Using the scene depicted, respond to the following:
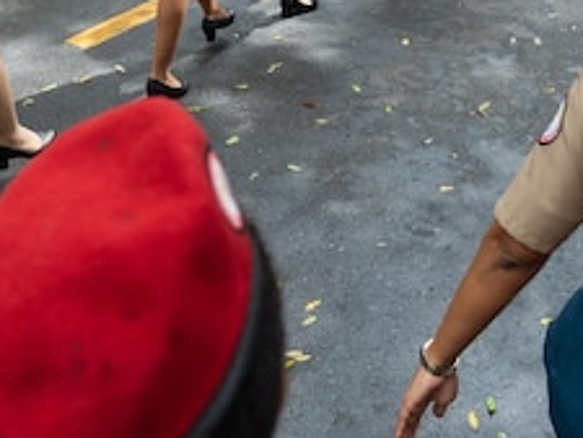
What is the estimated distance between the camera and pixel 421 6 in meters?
7.17

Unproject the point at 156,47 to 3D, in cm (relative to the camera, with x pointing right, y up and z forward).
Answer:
(-68, 86, 582)

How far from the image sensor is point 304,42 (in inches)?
261

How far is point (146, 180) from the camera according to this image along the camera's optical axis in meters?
1.04

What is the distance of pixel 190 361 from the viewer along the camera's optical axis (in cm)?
103

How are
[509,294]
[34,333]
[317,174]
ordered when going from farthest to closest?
[317,174], [509,294], [34,333]

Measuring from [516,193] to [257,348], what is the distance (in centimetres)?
135

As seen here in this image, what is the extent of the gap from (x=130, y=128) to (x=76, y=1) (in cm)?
626

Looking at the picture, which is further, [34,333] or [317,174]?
[317,174]

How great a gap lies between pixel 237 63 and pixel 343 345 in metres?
2.56

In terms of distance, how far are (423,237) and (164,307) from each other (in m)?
3.90

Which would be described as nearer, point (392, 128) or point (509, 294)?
point (509, 294)

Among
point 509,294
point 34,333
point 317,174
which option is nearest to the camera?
point 34,333

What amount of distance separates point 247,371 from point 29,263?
227 mm

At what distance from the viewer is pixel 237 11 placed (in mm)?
7036

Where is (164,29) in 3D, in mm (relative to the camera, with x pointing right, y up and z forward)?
(-640, 952, 5798)

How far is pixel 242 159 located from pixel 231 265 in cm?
432

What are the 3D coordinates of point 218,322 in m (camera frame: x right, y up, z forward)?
(-0.07, -0.09, 1.05)

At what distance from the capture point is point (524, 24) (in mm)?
6951

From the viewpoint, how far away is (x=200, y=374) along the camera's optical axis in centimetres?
104

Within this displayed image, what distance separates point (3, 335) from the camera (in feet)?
3.33

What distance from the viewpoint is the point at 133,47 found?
256 inches

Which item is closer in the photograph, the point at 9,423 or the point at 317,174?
the point at 9,423
